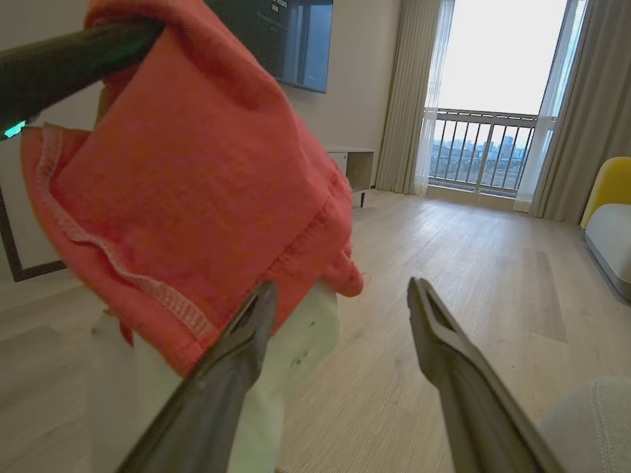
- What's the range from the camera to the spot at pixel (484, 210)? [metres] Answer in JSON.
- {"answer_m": 3.08}
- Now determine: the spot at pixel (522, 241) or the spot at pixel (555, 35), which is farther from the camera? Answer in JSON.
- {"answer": "spot at pixel (555, 35)"}
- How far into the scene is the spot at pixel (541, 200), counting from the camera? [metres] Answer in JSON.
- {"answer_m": 3.02}
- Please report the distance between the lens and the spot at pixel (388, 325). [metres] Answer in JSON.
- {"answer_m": 1.12}
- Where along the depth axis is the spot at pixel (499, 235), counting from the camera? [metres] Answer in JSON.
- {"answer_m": 2.28}
